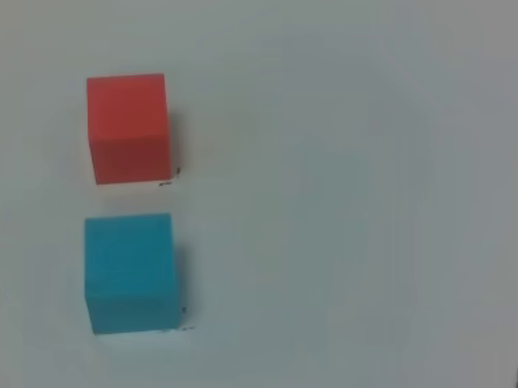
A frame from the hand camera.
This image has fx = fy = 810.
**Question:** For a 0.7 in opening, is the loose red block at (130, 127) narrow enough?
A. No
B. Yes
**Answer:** A

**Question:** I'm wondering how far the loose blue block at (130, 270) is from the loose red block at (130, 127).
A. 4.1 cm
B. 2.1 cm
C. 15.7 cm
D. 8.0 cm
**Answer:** D

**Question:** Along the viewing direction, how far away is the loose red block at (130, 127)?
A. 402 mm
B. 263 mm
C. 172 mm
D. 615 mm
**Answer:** A

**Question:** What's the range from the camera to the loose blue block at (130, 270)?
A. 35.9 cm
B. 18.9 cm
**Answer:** A

